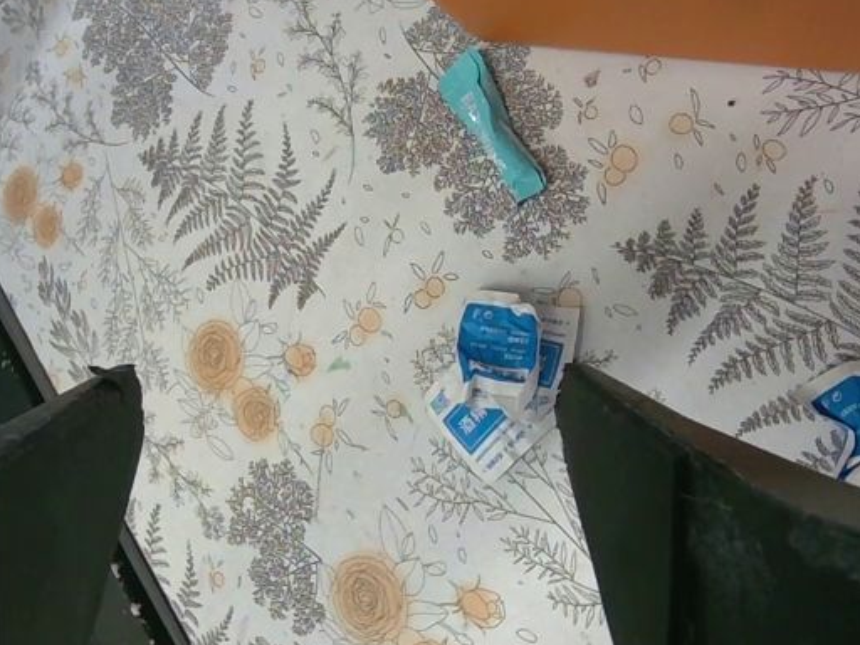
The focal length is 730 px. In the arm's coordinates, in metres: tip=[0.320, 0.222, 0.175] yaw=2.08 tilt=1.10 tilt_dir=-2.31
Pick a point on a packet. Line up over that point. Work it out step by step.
Packet: at (467, 84)
Going straight down, the gripper lands at: (577, 382)
Error right in the image ≈ -0.038 m
Error up in the image ≈ 0.130 m
Image right, in the arm's axes = (cos(yaw), sin(yaw)) = (cos(2.08), sin(2.08)) = (-0.487, 0.873)
Image up, in the arm's axes = (-sin(yaw), cos(yaw)) = (-0.873, -0.487)
Move = error right × image right + error up × image up = -0.038 × (-0.487, 0.873) + 0.130 × (-0.873, -0.487) = (-0.095, -0.096) m
Target = tip + move = (0.320, 0.222) + (-0.095, -0.096) = (0.225, 0.126) m
Length of the move = √((-0.095)² + (-0.096)²) = 0.135 m
Lined up to begin with (within 0.02 m)? 0.135 ≥ 0.02, so no
